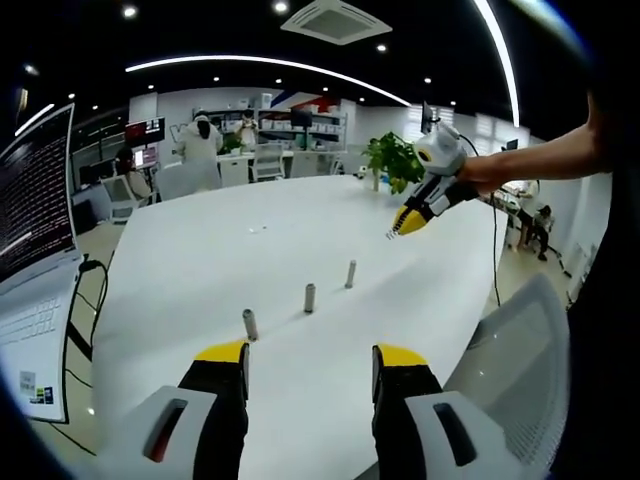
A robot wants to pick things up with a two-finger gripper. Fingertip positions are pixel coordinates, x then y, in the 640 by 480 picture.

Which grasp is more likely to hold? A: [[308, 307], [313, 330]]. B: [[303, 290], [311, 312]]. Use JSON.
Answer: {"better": "B", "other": "misses"}

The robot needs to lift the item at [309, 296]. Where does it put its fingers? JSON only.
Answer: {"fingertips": [[300, 295], [320, 304]]}

